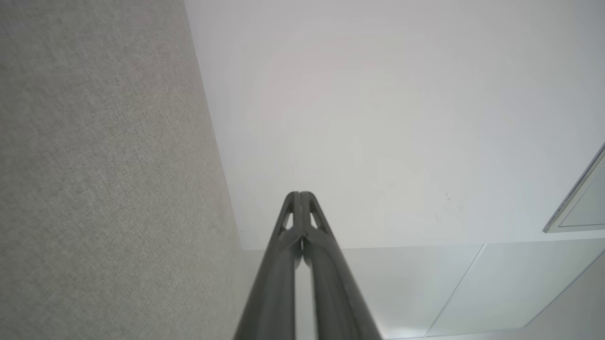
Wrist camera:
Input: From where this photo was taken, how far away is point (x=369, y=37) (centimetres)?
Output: approx. 45.6 cm
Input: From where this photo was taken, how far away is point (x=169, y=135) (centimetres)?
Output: approx. 25.4 cm
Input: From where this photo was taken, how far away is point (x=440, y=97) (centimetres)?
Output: approx. 49.4 cm
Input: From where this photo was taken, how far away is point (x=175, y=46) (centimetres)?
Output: approx. 27.7 cm
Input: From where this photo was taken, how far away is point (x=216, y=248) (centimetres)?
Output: approx. 38.1 cm
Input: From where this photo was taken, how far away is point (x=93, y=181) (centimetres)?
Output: approx. 15.8 cm
